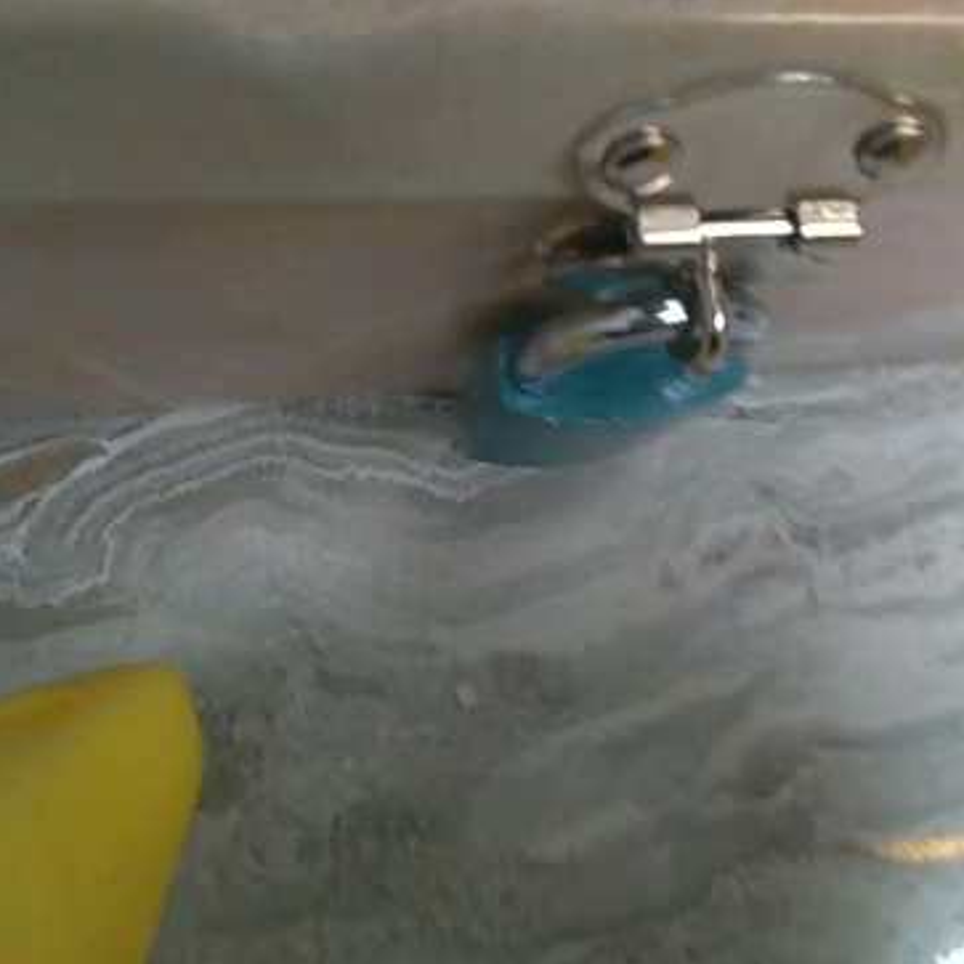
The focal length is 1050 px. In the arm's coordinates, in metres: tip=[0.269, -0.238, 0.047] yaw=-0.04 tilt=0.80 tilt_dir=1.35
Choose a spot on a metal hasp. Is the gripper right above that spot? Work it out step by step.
Metal hasp: pixel (782, 144)
Where the gripper would land: (605, 719)
Offset right in the picture ≈ 0.000 m
Offset up in the picture ≈ 0.034 m
Picture right, in the arm's axes = (cos(yaw), sin(yaw)) = (cos(-0.04), sin(-0.04)) = (0.999, -0.040)
Picture up, in the arm's axes = (-sin(yaw), cos(yaw)) = (0.040, 0.999)
Move = offset right * picture right + offset up * picture up = 0.000 * (0.999, -0.040) + 0.034 * (0.040, 0.999) = (0.001, 0.034) m
Target = tip + move = (0.269, -0.238) + (0.001, 0.034) = (0.270, -0.204) m
Length of the move = sqrt(0.001^2 + 0.034^2) = 0.034 m
Lined up (within 0.02 m)? 0.034 >= 0.02, so no
